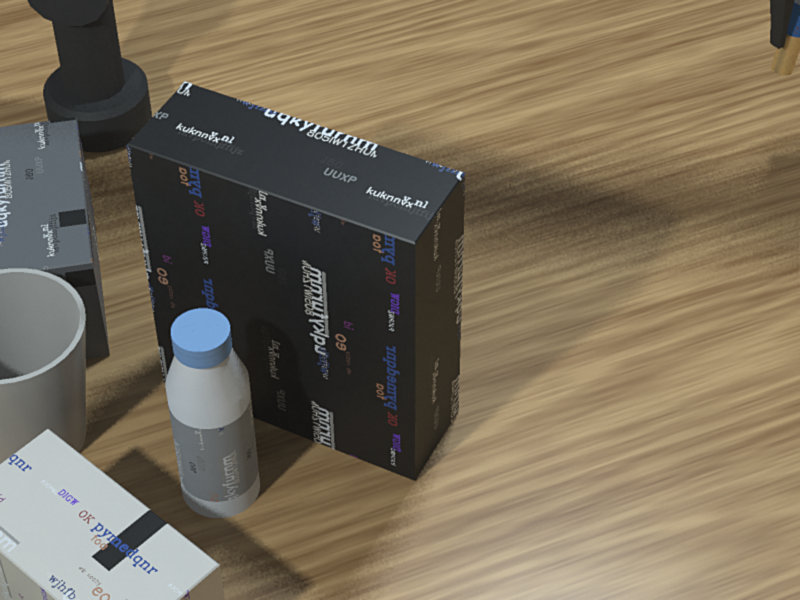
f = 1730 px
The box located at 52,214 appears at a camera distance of 100.8cm.
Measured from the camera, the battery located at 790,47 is 109.3cm away.
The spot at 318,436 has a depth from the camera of 98.5cm.
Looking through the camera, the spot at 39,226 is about 100.1cm away.
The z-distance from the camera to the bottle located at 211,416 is 89.2cm.
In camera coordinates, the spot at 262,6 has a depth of 127.8cm.
